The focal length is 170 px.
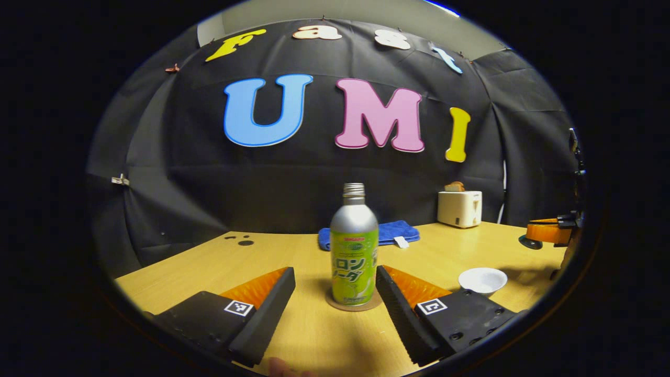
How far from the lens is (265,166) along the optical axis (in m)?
0.52

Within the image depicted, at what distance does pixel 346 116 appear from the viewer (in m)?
0.51

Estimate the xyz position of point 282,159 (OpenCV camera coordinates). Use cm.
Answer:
(-17.4, -11.8, 52.5)

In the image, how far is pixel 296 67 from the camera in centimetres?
45.1

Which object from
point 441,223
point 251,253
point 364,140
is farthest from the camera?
point 441,223

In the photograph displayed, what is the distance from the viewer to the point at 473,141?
601 mm

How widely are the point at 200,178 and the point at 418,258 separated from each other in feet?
2.51

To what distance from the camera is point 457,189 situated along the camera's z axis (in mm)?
585

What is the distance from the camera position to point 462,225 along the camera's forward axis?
1.707 feet

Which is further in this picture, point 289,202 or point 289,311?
point 289,202

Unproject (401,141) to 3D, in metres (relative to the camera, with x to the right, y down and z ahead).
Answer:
(0.247, -0.207, 0.560)

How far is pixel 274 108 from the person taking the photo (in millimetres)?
472

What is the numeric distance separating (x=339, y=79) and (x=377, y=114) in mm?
206

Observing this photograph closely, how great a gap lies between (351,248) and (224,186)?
0.54m

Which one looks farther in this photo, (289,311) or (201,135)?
(201,135)

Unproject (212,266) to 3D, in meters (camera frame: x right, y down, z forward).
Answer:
(-0.290, 0.202, 0.277)

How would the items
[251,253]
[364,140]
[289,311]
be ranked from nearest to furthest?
[289,311]
[251,253]
[364,140]

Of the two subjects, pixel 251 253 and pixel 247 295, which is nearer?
pixel 247 295

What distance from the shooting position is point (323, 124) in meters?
0.51

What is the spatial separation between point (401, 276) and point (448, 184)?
71.3 cm

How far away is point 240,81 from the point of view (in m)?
0.42

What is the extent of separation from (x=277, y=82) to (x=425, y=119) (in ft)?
1.95

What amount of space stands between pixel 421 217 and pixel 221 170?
84.3 cm
